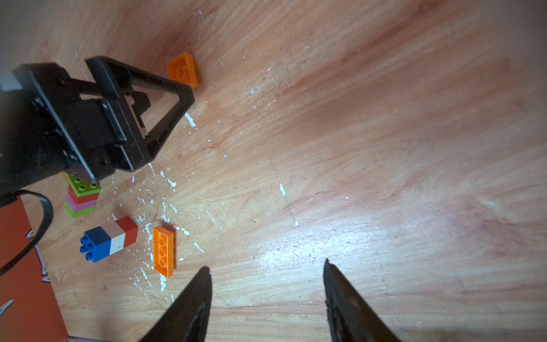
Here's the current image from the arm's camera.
viewer distance to the long orange brick located at 163,251 - 27.3 centimeters
viewer distance to point 244,52 - 18.7 centimeters
viewer distance to point 246,202 - 21.1 centimeters
viewer distance to point 63,30 - 33.0 centimeters
viewer distance to point 401,92 - 13.8 centimeters
viewer distance to point 49,174 - 13.4 centimeters
